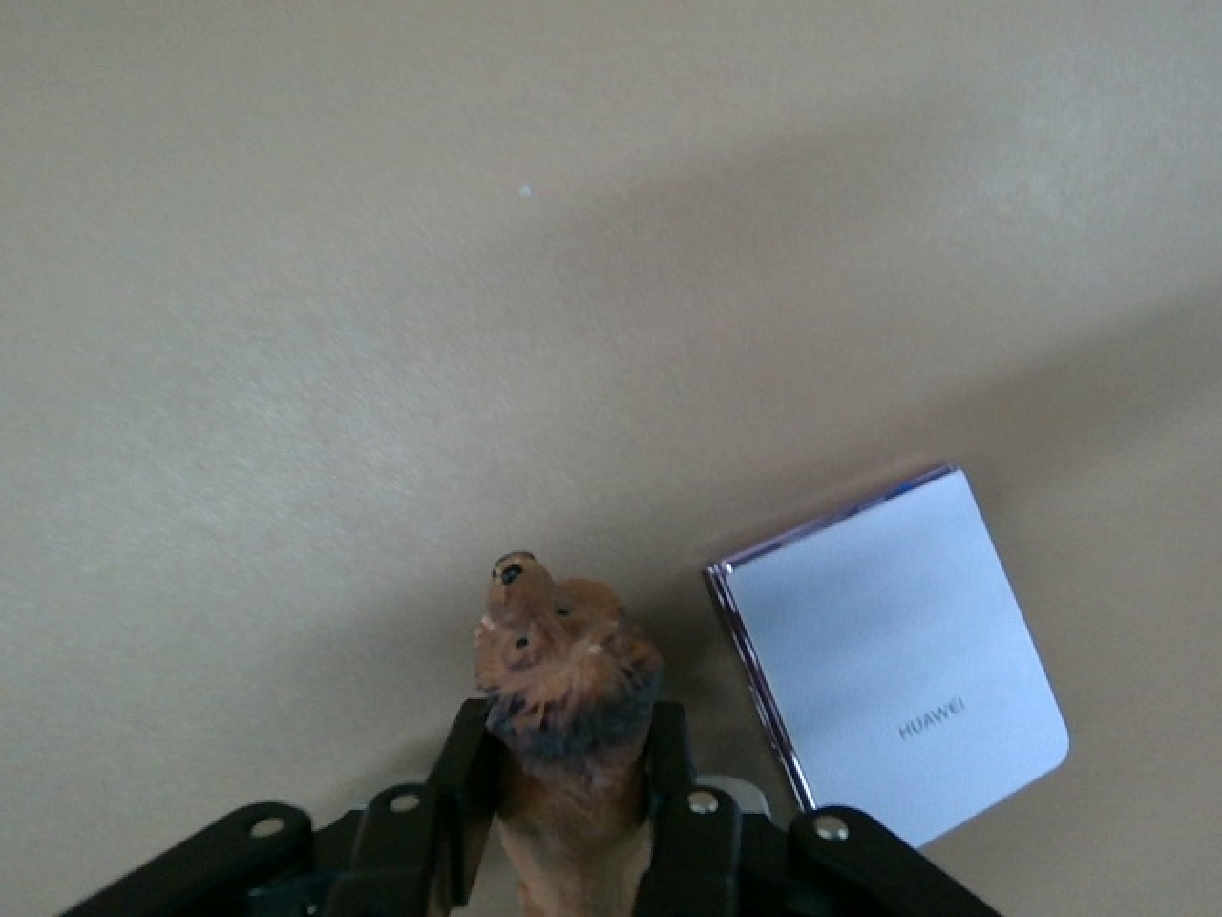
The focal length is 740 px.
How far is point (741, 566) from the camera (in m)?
0.18
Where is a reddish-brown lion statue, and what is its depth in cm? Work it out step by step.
Location: (562, 709)
Opposite edges: (491, 733), (648, 733)
Span in the image = 648 − 491 = 157 px
True span ≈ 2.9 cm
Distance = focal length × true span / span in the image = 740 × 2.9 / 157 = 13.7 cm
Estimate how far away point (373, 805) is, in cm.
11.8
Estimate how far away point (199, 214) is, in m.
0.18
